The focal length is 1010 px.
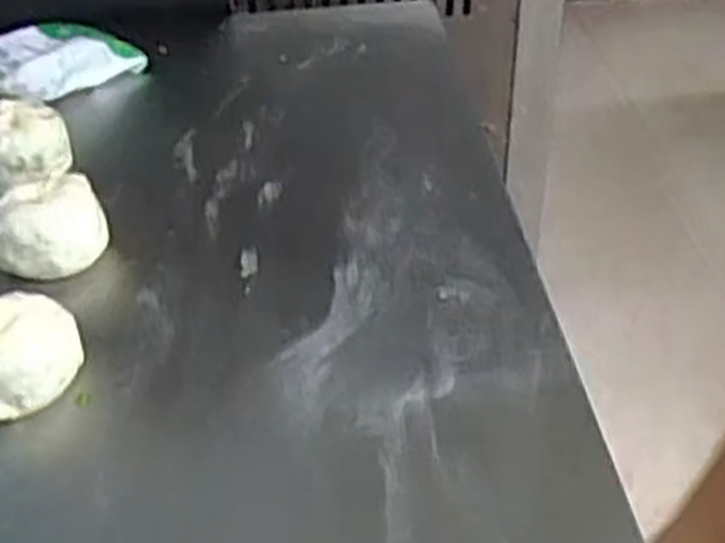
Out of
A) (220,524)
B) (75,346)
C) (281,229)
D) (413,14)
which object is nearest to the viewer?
(220,524)

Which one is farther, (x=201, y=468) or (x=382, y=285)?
(x=382, y=285)

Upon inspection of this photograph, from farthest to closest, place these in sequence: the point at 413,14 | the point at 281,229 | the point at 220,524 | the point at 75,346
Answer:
the point at 413,14
the point at 281,229
the point at 75,346
the point at 220,524

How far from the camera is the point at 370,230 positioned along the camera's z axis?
753mm

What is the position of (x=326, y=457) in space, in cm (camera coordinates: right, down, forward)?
(-2.2, 11.1, 60.3)

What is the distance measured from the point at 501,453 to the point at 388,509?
79mm

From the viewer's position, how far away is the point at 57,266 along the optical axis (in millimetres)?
722

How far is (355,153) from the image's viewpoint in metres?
0.831

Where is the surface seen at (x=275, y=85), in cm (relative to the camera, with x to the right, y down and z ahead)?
(-8.3, -17.9, 97.2)

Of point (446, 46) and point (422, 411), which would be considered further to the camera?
point (446, 46)

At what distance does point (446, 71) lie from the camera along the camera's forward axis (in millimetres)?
1207

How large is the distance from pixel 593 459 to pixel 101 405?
0.307 meters

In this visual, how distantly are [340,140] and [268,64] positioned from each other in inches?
6.07

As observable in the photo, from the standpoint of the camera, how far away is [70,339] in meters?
0.658

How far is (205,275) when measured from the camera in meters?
0.736

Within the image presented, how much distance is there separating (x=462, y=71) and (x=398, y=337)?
2.072ft

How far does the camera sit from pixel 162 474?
23.27 inches

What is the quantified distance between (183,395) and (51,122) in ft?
0.983

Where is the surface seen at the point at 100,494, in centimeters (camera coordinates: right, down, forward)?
(-15.2, 13.0, 59.1)

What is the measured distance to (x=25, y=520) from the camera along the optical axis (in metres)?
0.585

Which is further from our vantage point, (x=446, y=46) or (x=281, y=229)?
(x=446, y=46)

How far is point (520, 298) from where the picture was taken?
699mm

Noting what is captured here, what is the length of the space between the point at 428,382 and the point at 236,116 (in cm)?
41.3
